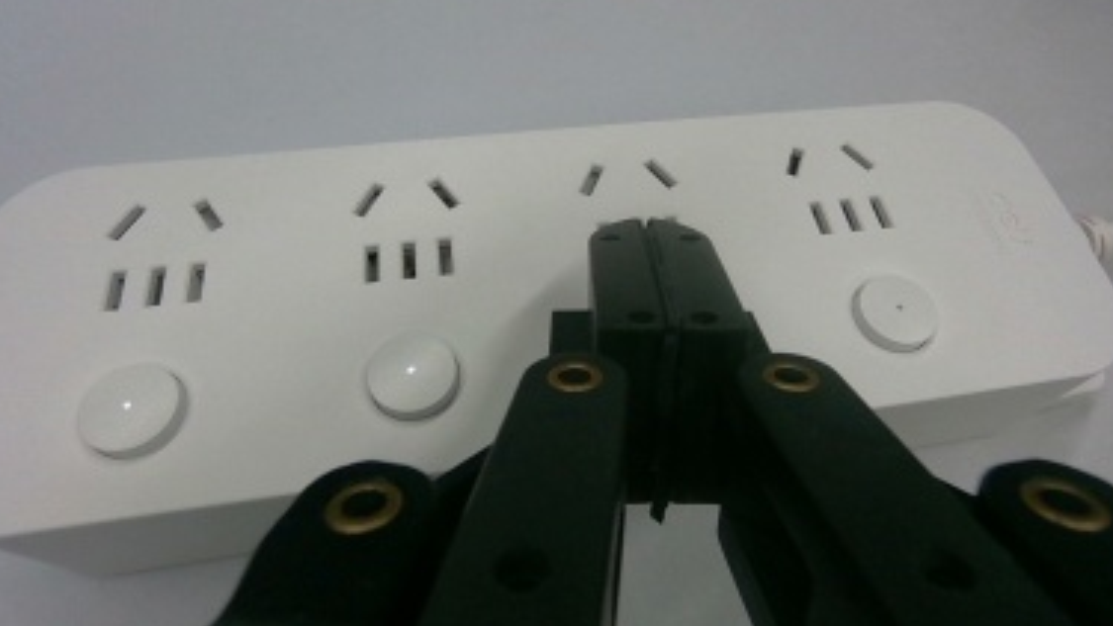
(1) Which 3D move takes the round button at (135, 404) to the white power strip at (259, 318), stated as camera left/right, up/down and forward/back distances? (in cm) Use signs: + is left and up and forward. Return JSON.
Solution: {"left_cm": -1.4, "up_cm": 1.3, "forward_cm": 1.0}
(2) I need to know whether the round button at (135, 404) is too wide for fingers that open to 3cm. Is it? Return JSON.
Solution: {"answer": false}
